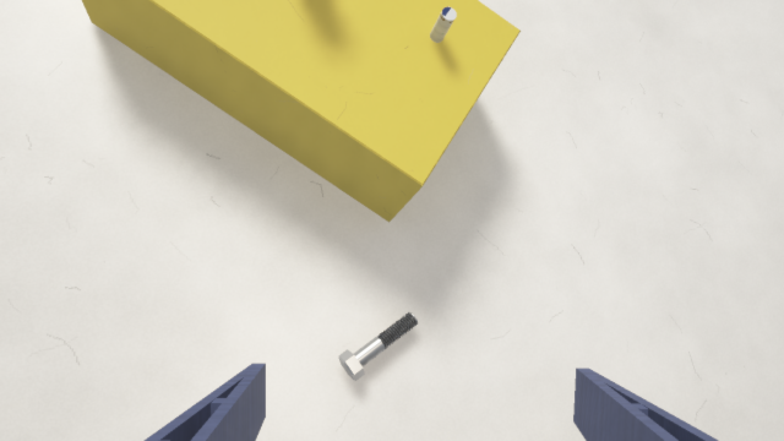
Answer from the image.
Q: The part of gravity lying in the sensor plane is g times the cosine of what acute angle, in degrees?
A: 69 degrees
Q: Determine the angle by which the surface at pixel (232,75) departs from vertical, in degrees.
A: 0 degrees
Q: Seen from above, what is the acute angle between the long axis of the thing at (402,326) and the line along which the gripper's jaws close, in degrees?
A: 37 degrees
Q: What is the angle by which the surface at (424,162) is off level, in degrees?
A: 0 degrees
